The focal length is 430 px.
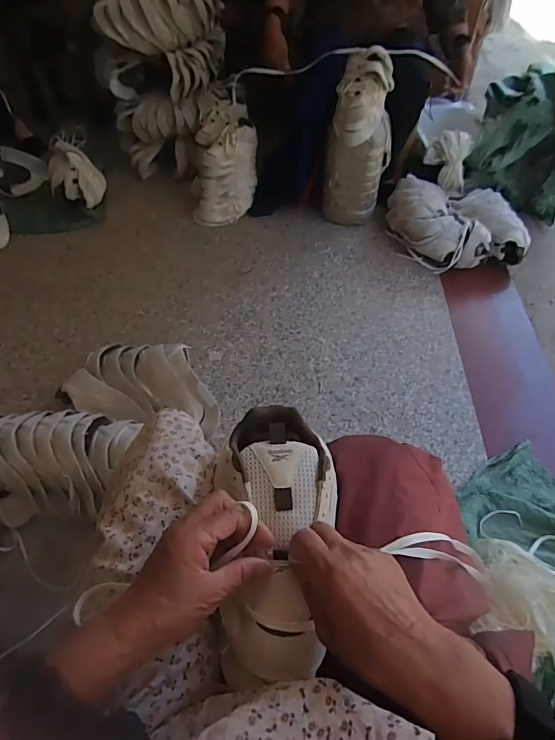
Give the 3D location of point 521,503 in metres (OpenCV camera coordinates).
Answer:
(0.483, 0.264, 0.846)

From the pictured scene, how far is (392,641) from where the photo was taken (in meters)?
0.276

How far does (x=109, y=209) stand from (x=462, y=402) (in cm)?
131.2

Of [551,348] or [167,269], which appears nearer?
[551,348]

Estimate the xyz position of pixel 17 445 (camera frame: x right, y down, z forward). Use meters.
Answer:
(-0.487, 0.142, 0.799)

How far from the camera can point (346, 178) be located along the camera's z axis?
1.372m

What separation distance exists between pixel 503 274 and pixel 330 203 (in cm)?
60.3

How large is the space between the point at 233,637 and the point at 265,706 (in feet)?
0.278

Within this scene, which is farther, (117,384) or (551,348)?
(551,348)

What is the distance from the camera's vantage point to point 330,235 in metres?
1.439

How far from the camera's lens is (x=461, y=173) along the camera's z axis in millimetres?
1518

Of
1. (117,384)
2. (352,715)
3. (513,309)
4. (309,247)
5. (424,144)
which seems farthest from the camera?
(424,144)

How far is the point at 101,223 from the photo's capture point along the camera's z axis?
145.3cm

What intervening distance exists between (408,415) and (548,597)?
1.394 feet

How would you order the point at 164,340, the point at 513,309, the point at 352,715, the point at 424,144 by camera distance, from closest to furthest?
the point at 352,715, the point at 164,340, the point at 513,309, the point at 424,144

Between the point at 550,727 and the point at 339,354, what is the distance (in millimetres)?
900

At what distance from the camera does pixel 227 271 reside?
1.302 metres

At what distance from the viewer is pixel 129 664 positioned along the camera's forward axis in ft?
0.965

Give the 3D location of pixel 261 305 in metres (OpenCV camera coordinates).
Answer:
(-0.046, -0.183, 1.216)

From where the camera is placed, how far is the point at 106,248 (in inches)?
54.27

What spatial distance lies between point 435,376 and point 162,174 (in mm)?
1278

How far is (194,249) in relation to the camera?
4.488 feet

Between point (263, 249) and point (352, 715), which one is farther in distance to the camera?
point (263, 249)
